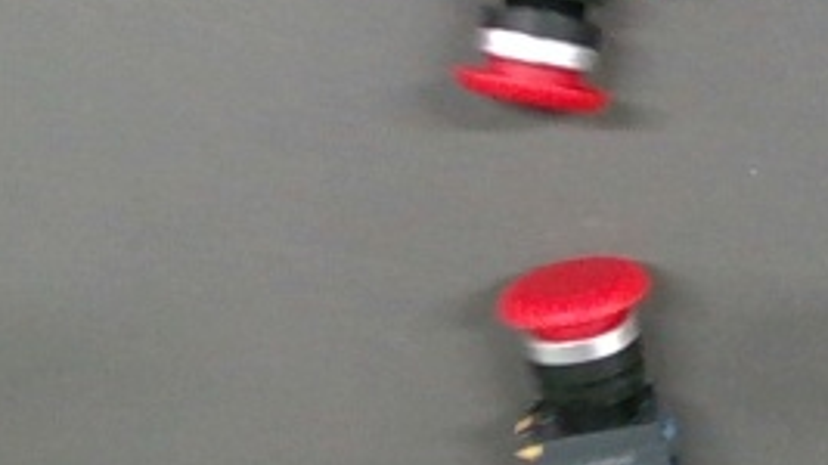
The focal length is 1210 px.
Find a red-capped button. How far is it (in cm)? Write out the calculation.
Location: (578, 296)
Opposite edges: (500, 299), (643, 299)
Apparent span = 643 - 500 = 143 px
Actual span ~ 3.6 cm
Distance from the camera = focal length * actual span / apparent span = 1210 * 3.6 / 143 = 30.5 cm
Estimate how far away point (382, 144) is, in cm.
31.7
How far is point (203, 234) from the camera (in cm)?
32.2
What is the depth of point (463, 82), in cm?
29.1
